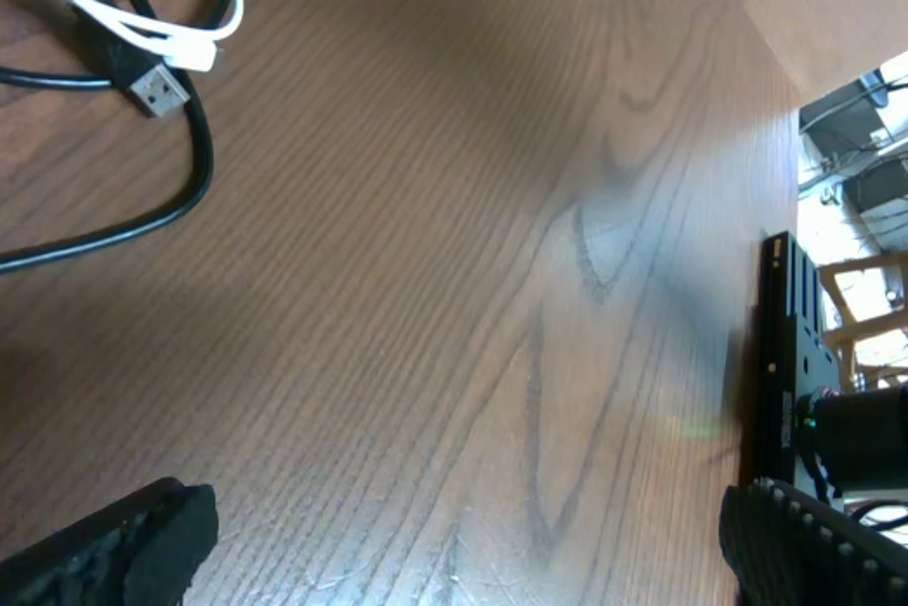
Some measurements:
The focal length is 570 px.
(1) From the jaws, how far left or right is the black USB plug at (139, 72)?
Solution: 4.2 in left
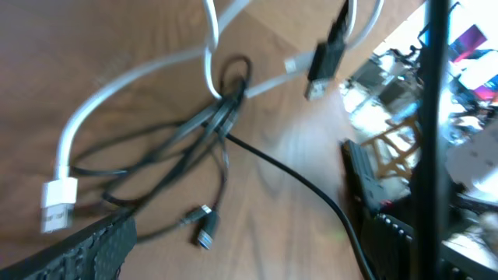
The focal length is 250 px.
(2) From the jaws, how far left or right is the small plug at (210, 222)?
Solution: 1.7 in left
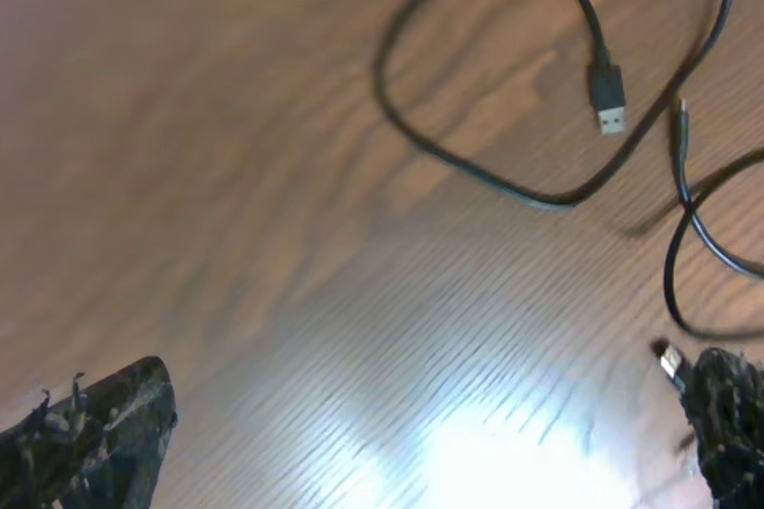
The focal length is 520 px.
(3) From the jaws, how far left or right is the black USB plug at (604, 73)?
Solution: 3.7 in right
